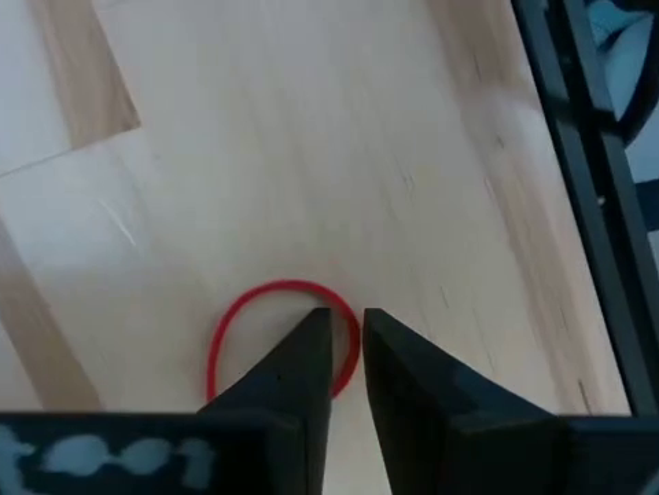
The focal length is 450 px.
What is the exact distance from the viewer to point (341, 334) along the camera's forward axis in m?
0.109

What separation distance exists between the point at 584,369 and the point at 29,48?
15.9 centimetres

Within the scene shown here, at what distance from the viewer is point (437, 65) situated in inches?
4.40

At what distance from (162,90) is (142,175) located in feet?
0.063

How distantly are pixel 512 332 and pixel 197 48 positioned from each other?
0.106 meters

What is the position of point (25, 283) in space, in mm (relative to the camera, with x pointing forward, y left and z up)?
(91, 65, -8)

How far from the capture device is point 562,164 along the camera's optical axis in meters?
0.123

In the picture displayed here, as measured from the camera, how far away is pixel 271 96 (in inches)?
4.02

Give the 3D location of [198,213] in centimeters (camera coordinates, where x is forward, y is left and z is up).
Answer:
(9.9, 3.0, 0.8)

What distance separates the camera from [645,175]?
0.129 metres

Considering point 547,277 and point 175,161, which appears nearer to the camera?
point 175,161

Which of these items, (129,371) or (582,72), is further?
(582,72)

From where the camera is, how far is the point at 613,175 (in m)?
0.125

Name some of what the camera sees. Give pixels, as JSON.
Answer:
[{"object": "red band", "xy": [283, 286]}]

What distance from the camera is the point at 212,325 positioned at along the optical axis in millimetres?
101

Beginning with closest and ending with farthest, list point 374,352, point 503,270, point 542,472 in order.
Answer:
point 542,472 → point 374,352 → point 503,270

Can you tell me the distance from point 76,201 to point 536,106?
115mm

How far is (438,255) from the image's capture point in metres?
0.115
